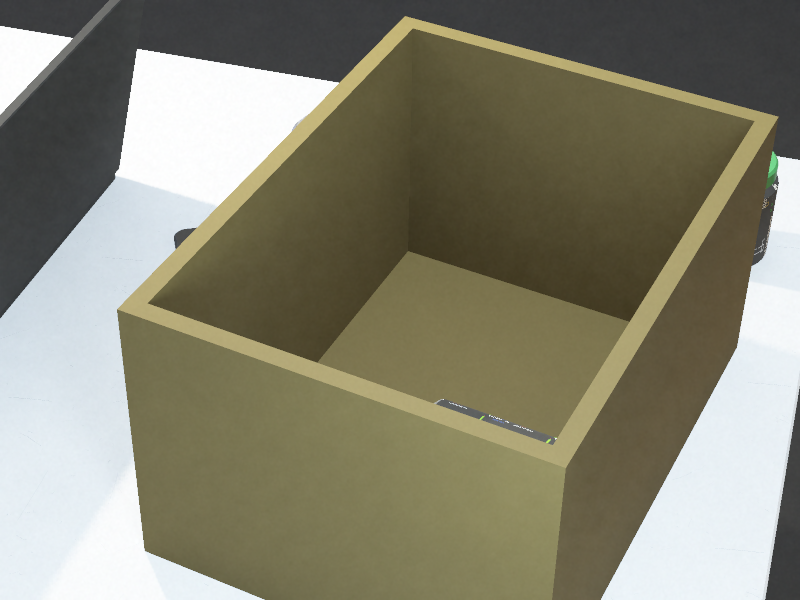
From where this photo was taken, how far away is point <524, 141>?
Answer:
Somewhere near 1.37 meters.
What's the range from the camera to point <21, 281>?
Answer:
Around 1.43 meters.
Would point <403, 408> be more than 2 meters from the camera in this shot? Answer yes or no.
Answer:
no
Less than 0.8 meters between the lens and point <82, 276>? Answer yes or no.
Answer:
no
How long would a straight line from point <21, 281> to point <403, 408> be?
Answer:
Best guess: 0.52 meters.
